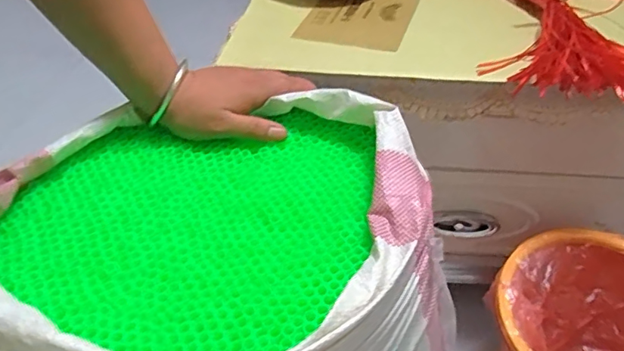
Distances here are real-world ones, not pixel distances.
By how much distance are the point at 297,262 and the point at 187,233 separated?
8.9 centimetres

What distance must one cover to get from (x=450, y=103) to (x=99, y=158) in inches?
14.83

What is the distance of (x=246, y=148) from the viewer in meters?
0.491

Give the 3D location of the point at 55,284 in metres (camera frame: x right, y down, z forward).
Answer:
(-0.174, 0.075, 0.399)

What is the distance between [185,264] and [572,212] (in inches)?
23.47

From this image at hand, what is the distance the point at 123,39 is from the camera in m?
0.462

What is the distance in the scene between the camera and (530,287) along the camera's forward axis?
66.1 cm

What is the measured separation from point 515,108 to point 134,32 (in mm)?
428

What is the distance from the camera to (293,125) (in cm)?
51.9

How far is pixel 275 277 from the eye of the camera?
1.264 ft

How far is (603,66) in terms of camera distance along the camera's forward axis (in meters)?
0.574

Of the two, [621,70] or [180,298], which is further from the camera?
[621,70]

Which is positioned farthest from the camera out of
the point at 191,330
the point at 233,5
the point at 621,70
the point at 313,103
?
the point at 233,5

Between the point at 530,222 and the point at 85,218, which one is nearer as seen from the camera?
the point at 85,218

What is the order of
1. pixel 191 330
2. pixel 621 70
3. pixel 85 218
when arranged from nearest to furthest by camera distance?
pixel 191 330 → pixel 85 218 → pixel 621 70

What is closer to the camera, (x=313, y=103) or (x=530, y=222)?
(x=313, y=103)

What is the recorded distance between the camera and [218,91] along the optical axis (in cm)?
49.2

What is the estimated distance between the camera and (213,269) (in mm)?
395

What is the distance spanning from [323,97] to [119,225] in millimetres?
196

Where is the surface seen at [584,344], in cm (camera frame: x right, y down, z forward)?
(39.5, 24.7, 73.0)

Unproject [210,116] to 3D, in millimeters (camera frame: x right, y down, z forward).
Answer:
(-86, -51, 480)

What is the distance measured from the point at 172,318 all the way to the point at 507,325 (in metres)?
0.412

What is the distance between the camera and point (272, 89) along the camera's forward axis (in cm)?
50.9
